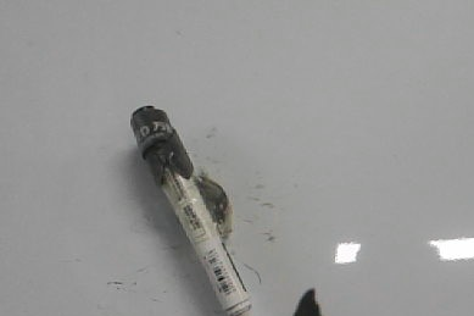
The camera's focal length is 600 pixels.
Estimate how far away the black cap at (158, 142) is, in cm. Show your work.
True size: about 3.6 cm
Endpoints: (141, 107), (171, 168)
Size in the image = sqrt((171 - 141)^2 + (168 - 107)^2) = 68 px
Depth = focal length * true size / size in the image = 600 * 3.6 / 68 = 31.8 cm
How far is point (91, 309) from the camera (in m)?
0.325
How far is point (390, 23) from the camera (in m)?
0.339
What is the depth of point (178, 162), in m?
0.304
